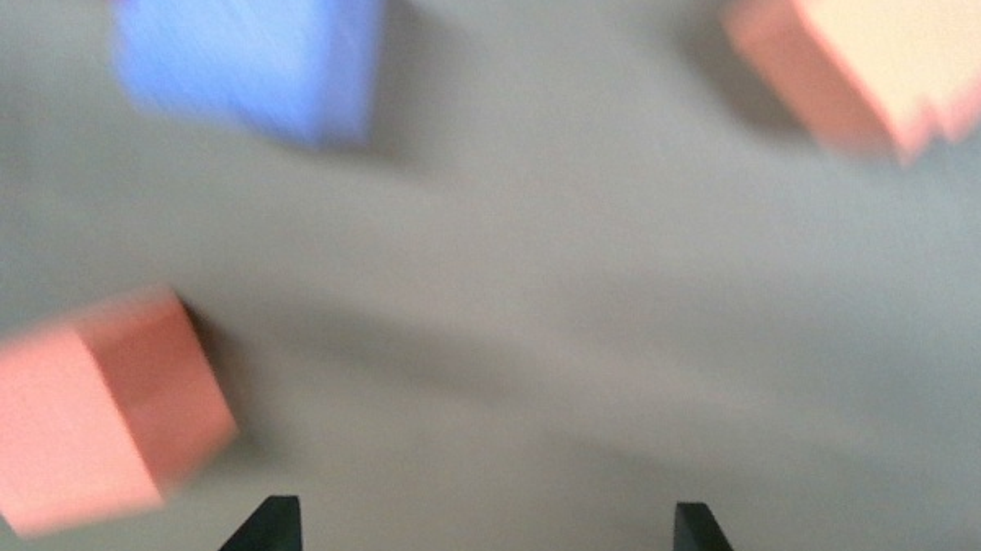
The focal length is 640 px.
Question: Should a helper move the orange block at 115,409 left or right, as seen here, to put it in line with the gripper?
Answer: right

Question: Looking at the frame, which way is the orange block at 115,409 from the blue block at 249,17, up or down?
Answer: down

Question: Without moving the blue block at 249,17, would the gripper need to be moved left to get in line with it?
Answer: yep

